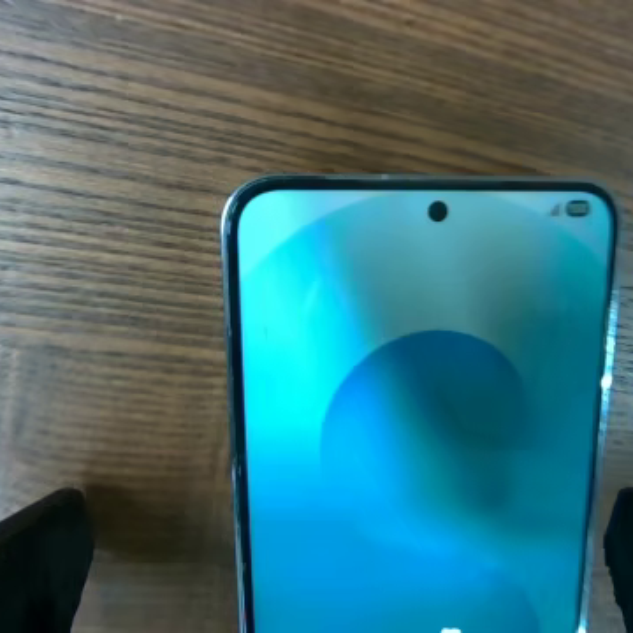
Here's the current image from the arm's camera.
Homework: in the wrist camera image, how far above or below the gripper axis is the phone at (421, 298)? Tell me briefly. Around 35 millimetres up, I think.
For the next grasp on the phone at (421, 298), shift left or shift right? Tell me briefly. Right, judging by the image.
The phone at (421, 298) — how far ahead of the fingertips along the approach axis? Tell me briefly. Approx. 13 millimetres.
